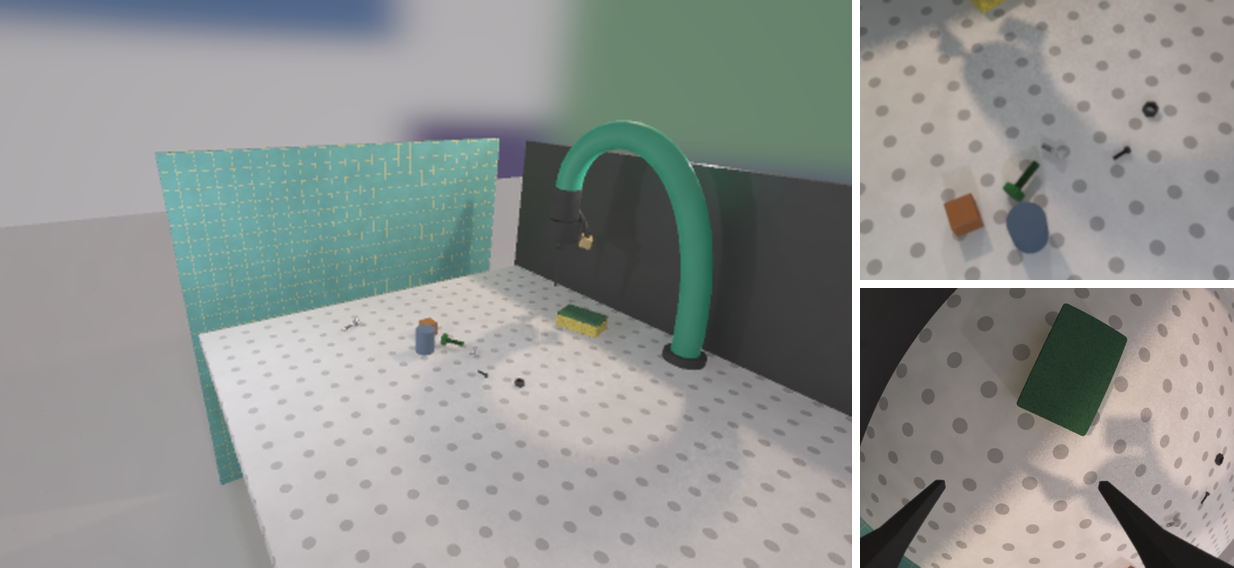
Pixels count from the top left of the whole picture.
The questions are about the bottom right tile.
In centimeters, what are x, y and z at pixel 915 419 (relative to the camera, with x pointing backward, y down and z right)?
(-18.7, -1.0, -15.8)

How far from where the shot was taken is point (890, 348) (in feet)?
0.449

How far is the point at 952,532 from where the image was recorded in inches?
8.83

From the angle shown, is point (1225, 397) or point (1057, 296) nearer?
point (1057, 296)

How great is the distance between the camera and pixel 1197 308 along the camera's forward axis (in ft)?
0.638

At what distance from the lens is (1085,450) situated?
21.7cm

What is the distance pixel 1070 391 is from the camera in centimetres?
16.3

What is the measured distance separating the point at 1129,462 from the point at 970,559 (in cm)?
28.8

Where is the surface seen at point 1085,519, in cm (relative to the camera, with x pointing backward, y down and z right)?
(-23.9, 12.7, 5.6)

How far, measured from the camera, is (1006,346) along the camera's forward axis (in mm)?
184

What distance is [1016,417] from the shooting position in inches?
7.90

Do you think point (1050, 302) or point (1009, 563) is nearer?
point (1050, 302)

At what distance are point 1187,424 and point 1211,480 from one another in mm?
162

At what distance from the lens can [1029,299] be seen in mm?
175

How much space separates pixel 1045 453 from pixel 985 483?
3.20 inches

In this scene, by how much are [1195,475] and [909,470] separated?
44.6 centimetres

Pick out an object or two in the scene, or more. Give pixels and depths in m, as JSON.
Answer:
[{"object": "sponge", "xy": [1073, 370], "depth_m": 0.160}, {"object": "bolt", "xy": [1174, 523], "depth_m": 0.256}, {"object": "nut", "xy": [1219, 459], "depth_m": 0.242}]

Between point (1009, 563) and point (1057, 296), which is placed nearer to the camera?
point (1057, 296)
